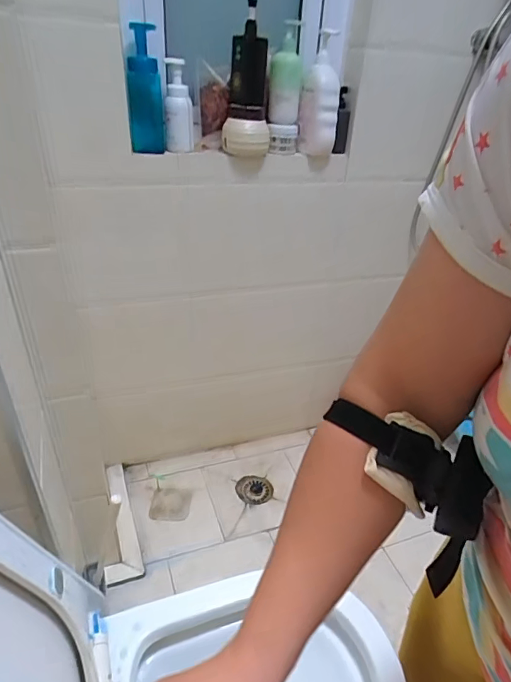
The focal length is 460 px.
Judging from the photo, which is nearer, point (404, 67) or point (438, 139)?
point (404, 67)

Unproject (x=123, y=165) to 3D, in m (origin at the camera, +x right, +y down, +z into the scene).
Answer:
(-0.303, -0.400, 1.094)

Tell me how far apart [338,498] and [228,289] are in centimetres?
109.0

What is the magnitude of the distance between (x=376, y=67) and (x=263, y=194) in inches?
16.12

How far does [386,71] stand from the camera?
1211 mm

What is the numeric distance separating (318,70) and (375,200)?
16.00 inches

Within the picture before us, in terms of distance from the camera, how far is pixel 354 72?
119.4 centimetres

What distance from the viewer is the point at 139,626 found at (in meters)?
0.723

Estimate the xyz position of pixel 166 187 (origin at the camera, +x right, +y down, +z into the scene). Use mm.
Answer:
(-219, -379, 1173)

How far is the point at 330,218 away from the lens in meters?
1.383

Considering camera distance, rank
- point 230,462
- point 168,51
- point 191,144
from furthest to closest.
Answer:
point 230,462
point 191,144
point 168,51

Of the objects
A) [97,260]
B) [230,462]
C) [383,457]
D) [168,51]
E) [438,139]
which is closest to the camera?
[383,457]

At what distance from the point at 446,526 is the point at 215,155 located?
42.70 inches

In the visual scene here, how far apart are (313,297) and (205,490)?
28.42 inches

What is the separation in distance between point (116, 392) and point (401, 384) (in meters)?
1.219

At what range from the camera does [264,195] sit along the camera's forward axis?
1.275 m

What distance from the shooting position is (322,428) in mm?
344

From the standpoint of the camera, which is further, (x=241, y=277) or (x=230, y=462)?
(x=230, y=462)

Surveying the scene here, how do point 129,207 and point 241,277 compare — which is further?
point 241,277

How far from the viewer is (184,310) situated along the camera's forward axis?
1.338m

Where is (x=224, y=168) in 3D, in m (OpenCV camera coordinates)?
(-0.077, -0.430, 1.186)

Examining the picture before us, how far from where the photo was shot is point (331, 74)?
1.165 m

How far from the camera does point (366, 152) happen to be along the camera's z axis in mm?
1318
